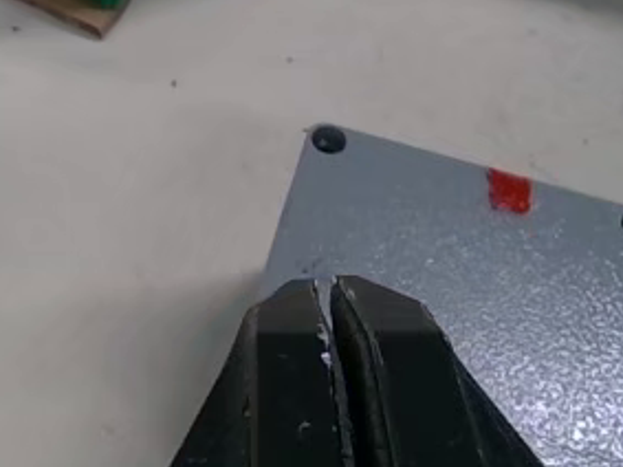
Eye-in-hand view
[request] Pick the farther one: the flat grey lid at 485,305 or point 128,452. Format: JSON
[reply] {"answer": "point 128,452"}
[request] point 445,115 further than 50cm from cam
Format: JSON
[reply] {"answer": false}
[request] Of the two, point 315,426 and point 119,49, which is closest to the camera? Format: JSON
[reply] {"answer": "point 315,426"}
